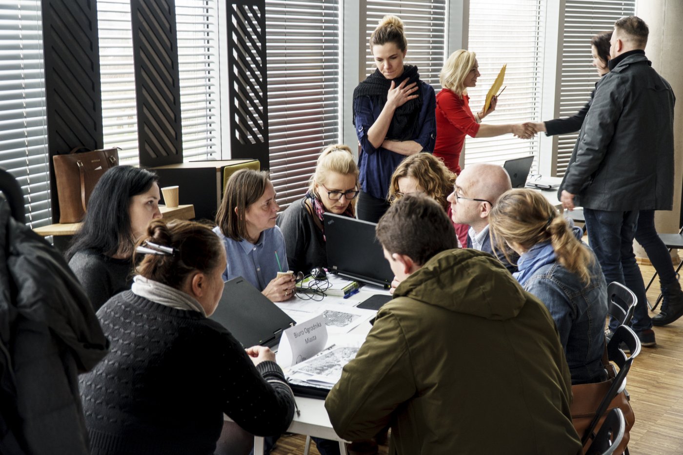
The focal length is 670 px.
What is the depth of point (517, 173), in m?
5.461
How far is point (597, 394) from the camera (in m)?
2.176
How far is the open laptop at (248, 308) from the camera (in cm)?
253.3
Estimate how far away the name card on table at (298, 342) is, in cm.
230.7
